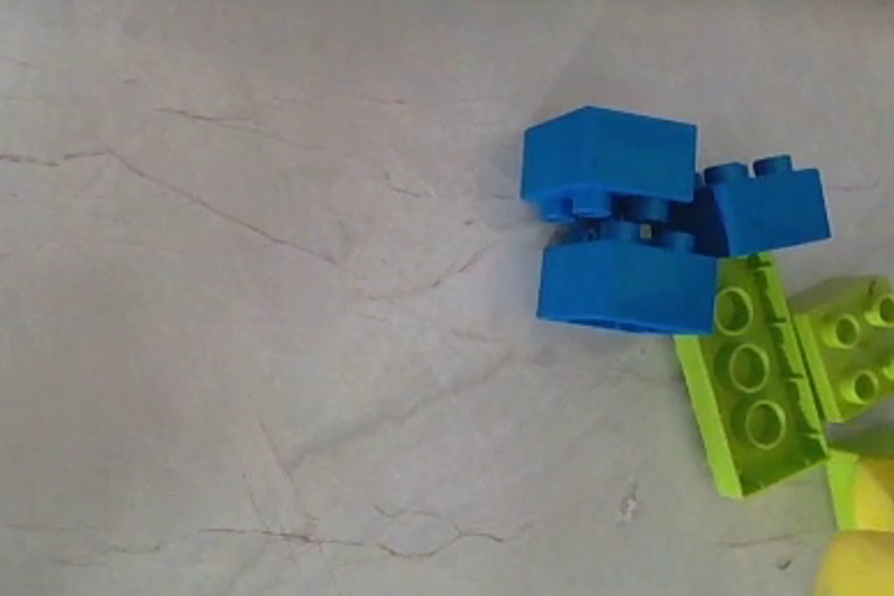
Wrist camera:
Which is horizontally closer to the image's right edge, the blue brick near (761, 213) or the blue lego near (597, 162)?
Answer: the blue brick
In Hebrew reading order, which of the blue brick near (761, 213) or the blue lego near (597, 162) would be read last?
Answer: the blue lego
